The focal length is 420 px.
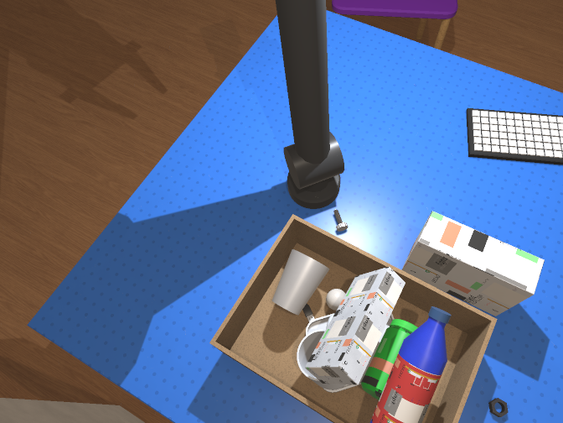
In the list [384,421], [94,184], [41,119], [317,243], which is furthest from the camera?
[41,119]

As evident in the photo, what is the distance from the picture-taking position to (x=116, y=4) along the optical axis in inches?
88.72

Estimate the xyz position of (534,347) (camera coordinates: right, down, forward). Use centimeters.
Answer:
(46.1, 24.8, 74.7)

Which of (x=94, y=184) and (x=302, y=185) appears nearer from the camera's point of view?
(x=302, y=185)

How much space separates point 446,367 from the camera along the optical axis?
29.25 inches

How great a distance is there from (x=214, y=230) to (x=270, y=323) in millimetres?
231

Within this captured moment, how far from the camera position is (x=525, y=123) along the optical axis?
3.080 ft

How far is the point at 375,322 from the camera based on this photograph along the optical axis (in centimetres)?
61.1

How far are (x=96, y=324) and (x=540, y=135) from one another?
1017mm

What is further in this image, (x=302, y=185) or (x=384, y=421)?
(x=302, y=185)

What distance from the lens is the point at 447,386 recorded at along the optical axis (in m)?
0.72

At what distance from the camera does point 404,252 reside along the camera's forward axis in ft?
2.77

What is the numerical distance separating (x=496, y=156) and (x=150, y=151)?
1383 millimetres

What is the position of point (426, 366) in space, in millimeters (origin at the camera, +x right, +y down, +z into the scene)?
(203, 217, 586)

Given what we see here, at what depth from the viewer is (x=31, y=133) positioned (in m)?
1.91

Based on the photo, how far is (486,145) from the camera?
921 millimetres

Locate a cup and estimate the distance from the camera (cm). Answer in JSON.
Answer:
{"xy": [298, 281], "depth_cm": 72.3}

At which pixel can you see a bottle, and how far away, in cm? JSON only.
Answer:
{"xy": [415, 373], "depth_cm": 59.0}

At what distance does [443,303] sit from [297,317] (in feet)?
0.87

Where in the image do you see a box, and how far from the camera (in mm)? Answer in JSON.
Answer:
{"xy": [472, 265], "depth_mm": 663}
